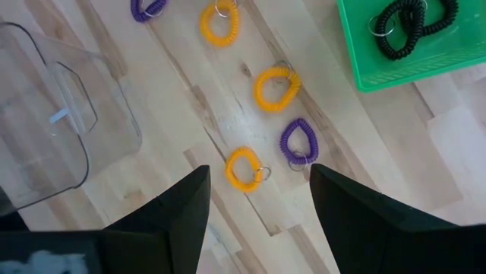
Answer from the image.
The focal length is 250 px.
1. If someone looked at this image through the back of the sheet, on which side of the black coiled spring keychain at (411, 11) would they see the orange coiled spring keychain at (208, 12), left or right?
Right.
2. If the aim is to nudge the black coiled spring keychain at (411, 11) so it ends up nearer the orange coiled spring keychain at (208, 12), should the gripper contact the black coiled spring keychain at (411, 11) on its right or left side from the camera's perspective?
Right.
